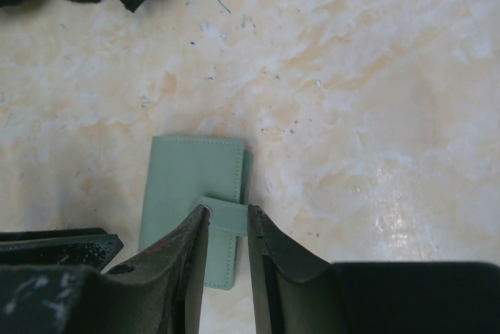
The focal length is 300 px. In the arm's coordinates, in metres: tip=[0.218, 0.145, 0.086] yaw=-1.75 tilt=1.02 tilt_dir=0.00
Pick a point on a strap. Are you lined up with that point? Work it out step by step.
Strap: at (227, 212)
Where the gripper would land if lowered straight down: (258, 209)
Offset right in the picture ≈ -0.017 m
Offset up in the picture ≈ -0.002 m
Picture right, in the arm's axes = (cos(yaw), sin(yaw)) = (cos(-1.75), sin(-1.75)) = (-0.178, -0.984)
Picture up, in the arm's axes = (-sin(yaw), cos(yaw)) = (0.984, -0.178)
Move = offset right × picture right + offset up × picture up = -0.017 × (-0.178, -0.984) + (-0.002) × (0.984, -0.178) = (0.001, 0.017) m
Target = tip + move = (0.218, 0.145) + (0.001, 0.017) = (0.219, 0.162) m
Distance to move = √(0.001² + 0.017²) = 0.017 m
Lined up (within 0.02 m)? 0.017 < 0.02, so yes
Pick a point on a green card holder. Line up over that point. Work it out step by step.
Green card holder: at (198, 166)
Where the gripper would land if lowered straight down: (258, 209)
Offset right in the picture ≈ -0.039 m
Offset up in the picture ≈ 0.031 m
Picture right, in the arm's axes = (cos(yaw), sin(yaw)) = (cos(-1.75), sin(-1.75)) = (-0.178, -0.984)
Picture up, in the arm's axes = (-sin(yaw), cos(yaw)) = (0.984, -0.178)
Move = offset right × picture right + offset up × picture up = -0.039 × (-0.178, -0.984) + 0.031 × (0.984, -0.178) = (0.037, 0.033) m
Target = tip + move = (0.218, 0.145) + (0.037, 0.033) = (0.255, 0.178) m
Distance to move = √(0.037² + 0.033²) = 0.050 m
Lined up before moving (within 0.02 m)? 0.050 ≥ 0.02, so no
